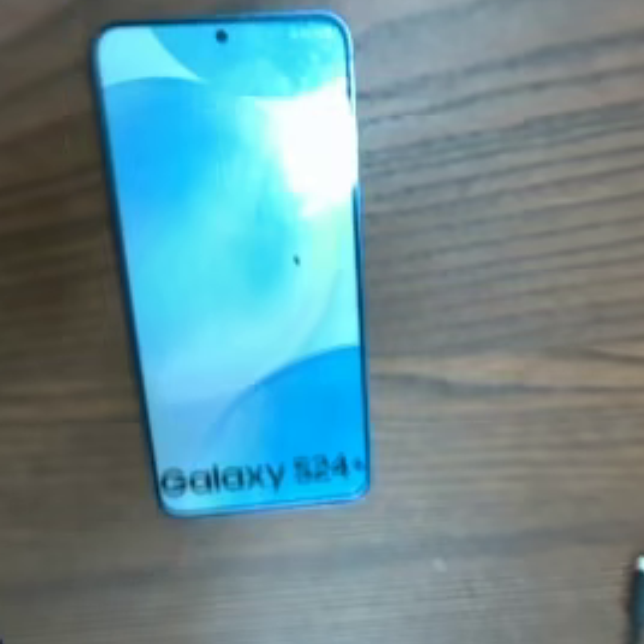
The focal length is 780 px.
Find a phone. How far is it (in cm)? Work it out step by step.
Pixel: (231, 265)
Edges: (219, 20), (252, 510)
Apparent size = √((252 - 219)² + (510 - 20)²) = 491 px
Real size ≈ 15.5 cm
Depth = focal length · real size / apparent size = 780 · 15.5 / 491 = 24.6 cm
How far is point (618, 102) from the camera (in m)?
0.255
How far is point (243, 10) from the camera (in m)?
0.230
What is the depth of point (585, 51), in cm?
24.8
